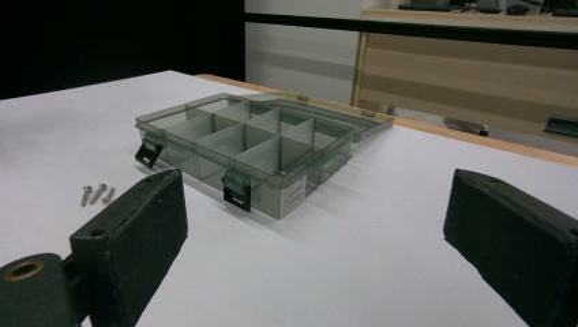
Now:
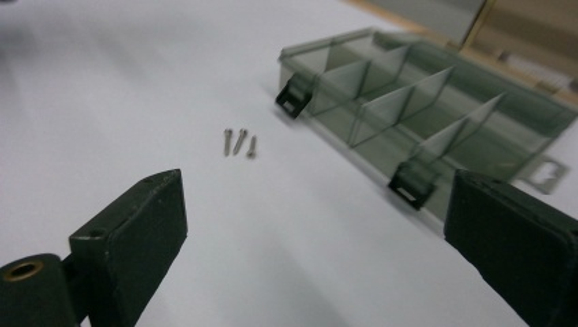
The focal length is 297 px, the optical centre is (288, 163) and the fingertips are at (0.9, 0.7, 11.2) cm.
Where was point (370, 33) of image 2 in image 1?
[223, 98]
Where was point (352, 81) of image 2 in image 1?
[202, 131]
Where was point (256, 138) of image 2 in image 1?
[115, 188]
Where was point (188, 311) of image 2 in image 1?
out of view
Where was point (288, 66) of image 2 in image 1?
[142, 129]
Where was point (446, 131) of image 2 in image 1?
[260, 147]
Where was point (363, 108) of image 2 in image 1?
[194, 144]
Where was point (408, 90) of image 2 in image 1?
[240, 128]
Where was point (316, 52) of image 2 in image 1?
[173, 116]
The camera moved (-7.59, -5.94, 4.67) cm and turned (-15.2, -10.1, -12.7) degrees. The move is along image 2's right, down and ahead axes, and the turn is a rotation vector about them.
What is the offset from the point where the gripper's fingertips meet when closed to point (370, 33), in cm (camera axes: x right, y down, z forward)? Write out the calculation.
In image 1: (223, 98)
Lens distortion: small
With the camera's turn undone = (223, 98) rotated by (15.2, 10.1, 12.7) degrees = (299, 2)
Shift in x = 299 − 370 = -71 px
Pixels from centre = 299 − 288 = 11 px
Depth = (focal length × move right − pixels from centre × move ahead) / shift = (297 × (-7.59) − 11 × 4.67) / (-71) = (-2254.23 − 51.37) / (-71) = -2305.6 / (-71) = 32.5 cm
Right of the camera = (x − centre x) × depth / focal length = (370 − 288) × 32.5 / 297 = 9.0 cm
Down from the camera = (y − centre y) × depth / focal length = (33 − 163) × 32.5 / 297 = -14.2 cm
From the fingertips = (right, down, depth) − fingertips = (9.0, -14.2, 32.5) − (0.9, 0.7, 11.2) = (8.1, -14.9, 21.3) cm
Between the fingers? no
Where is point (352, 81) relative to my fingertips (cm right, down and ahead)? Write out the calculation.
In image 1: (202, 131)
Lens distortion: small
With the camera's turn undone = (202, 131) rotated by (15.2, 10.1, 12.7) degrees = (271, 36)
Shift in x = 271 − 352 = -81 px
Pixels from centre = 271 − 288 = -17 px
Depth = (focal length × move right − pixels from centre × move ahead) / shift = (297 × (-7.59) − (-17) × 4.67) / (-81) = (-2254.23 − (-79.39)) / (-81) = -2174.84 / (-81) = 26.8 cm
Right of the camera = (x − centre x) × depth / focal length = (352 − 288) × 26.8 / 297 = 5.8 cm
Down from the camera = (y − centre y) × depth / focal length = (81 − 163) × 26.8 / 297 = -7.4 cm
From the fingertips = (right, down, depth) − fingertips = (5.8, -7.4, 26.8) − (0.9, 0.7, 11.2) = (4.9, -8.1, 15.6) cm
Between the fingers? no
